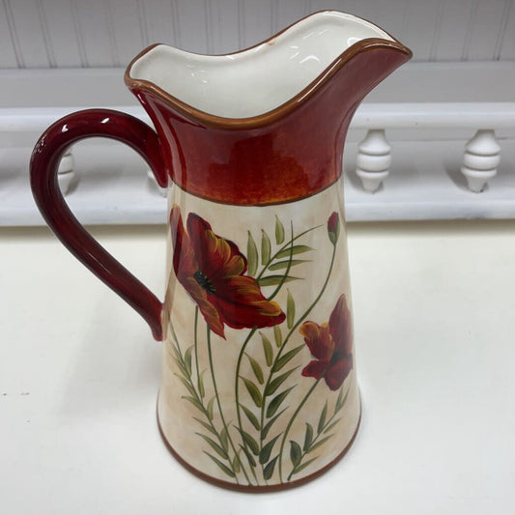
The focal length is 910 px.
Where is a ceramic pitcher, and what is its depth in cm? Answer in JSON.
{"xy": [243, 243], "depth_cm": 50.5}
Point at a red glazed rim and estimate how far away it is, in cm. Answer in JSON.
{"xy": [282, 107], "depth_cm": 46.4}
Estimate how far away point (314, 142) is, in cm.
49.3
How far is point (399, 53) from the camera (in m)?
0.491
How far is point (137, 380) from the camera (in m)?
0.688
